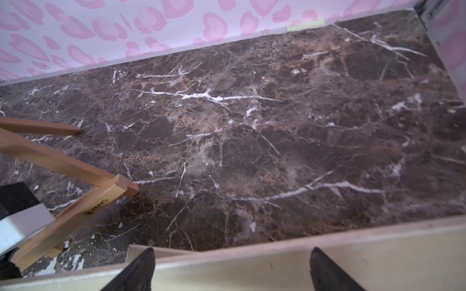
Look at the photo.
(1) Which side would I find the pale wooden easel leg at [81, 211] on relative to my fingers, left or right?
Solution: left
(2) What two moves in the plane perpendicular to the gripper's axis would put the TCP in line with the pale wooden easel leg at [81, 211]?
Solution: left by 0.204 meters, down by 0.085 meters
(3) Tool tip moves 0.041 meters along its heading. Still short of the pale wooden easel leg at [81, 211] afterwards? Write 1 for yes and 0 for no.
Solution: 1
